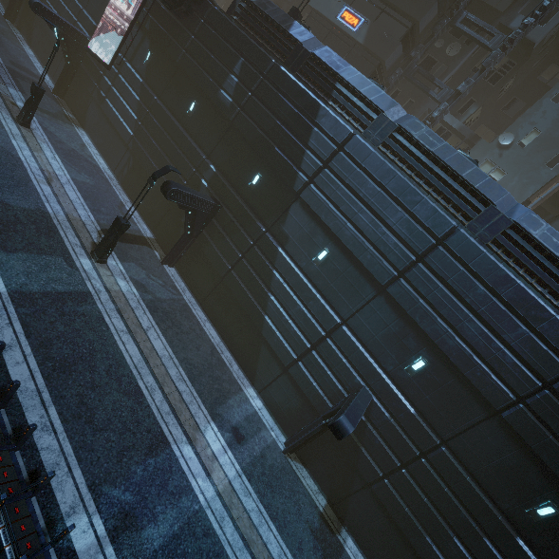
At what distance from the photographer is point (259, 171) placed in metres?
16.0

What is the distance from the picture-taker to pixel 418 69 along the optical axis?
22.6 m

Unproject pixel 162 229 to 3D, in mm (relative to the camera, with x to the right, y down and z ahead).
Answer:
(-7326, -3138, 19059)

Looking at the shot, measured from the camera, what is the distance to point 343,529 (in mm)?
13210

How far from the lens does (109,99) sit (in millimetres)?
21425

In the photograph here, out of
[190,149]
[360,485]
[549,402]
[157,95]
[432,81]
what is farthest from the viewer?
[432,81]

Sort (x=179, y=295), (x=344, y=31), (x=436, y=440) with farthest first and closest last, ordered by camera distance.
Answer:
(x=344, y=31) → (x=179, y=295) → (x=436, y=440)

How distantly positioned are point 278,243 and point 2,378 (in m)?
11.5

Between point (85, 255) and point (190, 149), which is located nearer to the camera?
point (85, 255)

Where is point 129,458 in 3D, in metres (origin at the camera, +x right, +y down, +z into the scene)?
(-4.61, 5.52, 9.14)

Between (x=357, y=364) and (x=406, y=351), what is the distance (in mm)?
2112

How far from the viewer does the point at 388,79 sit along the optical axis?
2315cm

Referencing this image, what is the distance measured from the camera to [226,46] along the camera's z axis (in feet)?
55.6

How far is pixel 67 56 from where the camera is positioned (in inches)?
882

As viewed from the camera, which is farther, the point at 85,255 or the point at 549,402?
the point at 85,255

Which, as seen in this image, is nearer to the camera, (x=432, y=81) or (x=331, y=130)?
(x=331, y=130)

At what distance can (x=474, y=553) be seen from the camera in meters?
11.1

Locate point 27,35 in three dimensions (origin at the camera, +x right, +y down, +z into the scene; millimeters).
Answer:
(-22348, -21556, 27228)

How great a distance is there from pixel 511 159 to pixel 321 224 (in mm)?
16700

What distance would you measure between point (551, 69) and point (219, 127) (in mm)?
26636

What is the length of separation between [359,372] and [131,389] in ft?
30.0

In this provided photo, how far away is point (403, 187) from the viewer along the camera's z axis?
12.6 metres

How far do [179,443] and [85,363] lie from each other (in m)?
4.29
